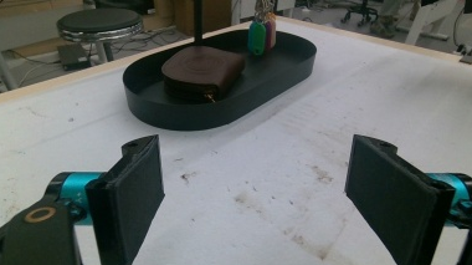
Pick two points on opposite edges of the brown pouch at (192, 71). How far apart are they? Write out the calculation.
Actual span ~ 8.9 cm
Endpoints: (163, 66), (234, 80)
Span in pixels = sqrt((234 - 163)**2 + (80 - 66)**2) = 72 px
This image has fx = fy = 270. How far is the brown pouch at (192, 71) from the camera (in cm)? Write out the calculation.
Distance = focal length * actual span / span in pixels = 270 * 8.9 / 72 = 33.4 cm
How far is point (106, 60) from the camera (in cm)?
115.3
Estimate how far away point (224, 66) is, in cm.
33.8
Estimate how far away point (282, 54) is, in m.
0.447
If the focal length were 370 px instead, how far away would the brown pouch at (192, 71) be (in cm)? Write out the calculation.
Distance = focal length * actual span / span in pixels = 370 * 8.9 / 72 = 45.7 cm
